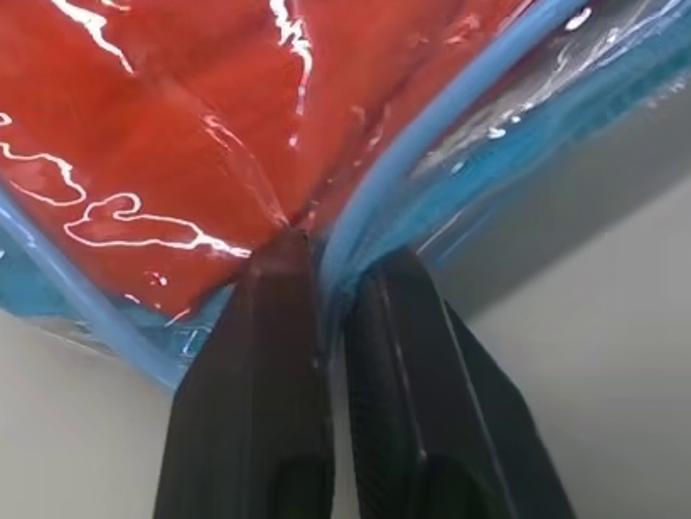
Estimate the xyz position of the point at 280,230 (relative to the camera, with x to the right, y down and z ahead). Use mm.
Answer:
(-9, -4, 92)

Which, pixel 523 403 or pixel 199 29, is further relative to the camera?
pixel 199 29

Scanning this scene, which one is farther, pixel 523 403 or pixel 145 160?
pixel 145 160

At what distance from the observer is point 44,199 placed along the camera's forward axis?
10.1 cm

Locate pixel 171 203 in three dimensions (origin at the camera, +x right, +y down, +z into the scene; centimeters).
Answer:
(-2.7, -0.9, 9.9)

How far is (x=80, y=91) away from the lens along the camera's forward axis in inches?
4.07

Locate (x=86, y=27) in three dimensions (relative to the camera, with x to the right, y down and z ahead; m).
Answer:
(-0.043, -0.039, 0.104)

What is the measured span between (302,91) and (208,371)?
0.048m

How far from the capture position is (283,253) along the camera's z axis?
0.254ft

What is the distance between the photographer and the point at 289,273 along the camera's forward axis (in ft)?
0.245

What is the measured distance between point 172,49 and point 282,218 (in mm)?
34

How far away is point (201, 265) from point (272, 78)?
3.0cm

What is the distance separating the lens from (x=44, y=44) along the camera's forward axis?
4.13 inches

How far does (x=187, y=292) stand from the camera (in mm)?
97

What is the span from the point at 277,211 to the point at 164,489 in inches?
1.73

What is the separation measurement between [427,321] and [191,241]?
0.135 ft

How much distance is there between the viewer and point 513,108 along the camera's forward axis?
82mm

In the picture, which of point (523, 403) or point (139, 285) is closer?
point (523, 403)

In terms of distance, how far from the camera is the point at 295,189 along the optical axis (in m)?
0.095

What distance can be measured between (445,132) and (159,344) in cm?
5.1

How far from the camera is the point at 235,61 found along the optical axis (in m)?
0.101
